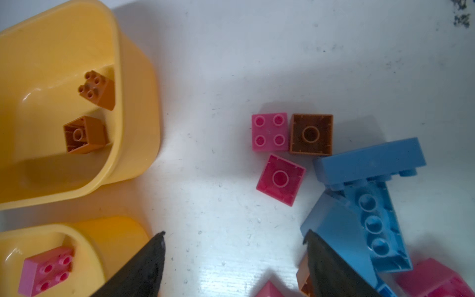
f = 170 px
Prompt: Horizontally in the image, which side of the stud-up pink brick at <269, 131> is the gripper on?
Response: left

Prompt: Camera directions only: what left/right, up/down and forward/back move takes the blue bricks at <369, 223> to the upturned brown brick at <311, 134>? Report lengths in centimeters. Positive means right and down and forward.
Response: [-4.4, -6.8, 0.8]

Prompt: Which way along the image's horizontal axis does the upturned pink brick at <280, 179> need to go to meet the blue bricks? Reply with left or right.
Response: right

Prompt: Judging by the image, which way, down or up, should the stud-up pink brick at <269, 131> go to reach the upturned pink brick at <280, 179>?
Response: down

